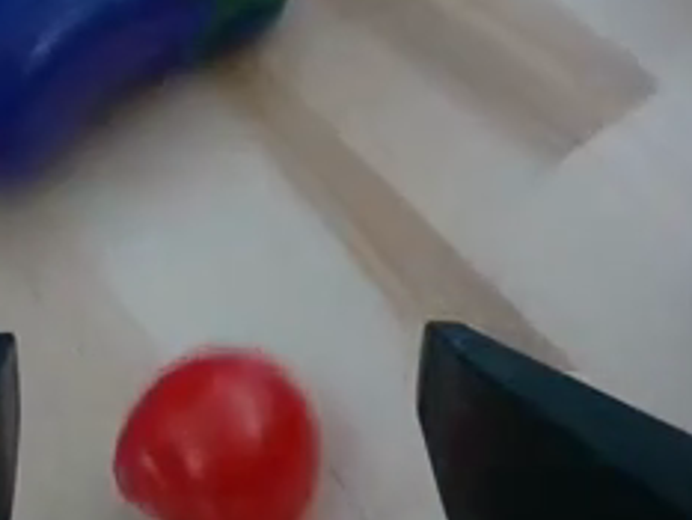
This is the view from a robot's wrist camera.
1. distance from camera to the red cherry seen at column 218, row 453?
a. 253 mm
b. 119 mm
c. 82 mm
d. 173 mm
b
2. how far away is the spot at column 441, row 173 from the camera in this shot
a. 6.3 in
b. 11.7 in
a
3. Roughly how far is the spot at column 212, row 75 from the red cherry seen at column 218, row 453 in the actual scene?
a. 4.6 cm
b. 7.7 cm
b
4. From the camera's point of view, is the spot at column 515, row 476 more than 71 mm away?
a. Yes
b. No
a
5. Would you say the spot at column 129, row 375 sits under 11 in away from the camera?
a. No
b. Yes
b
